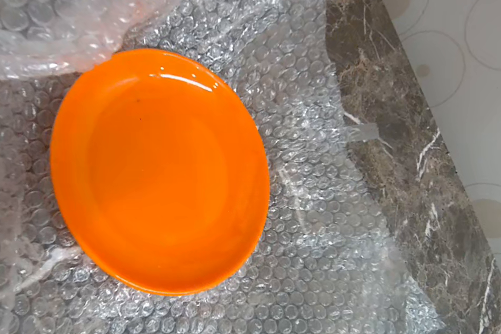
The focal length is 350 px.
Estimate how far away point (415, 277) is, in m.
0.362
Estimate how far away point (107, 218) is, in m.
0.215
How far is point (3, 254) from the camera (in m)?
0.185
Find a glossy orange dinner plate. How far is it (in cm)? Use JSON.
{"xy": [159, 169], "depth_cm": 24.0}
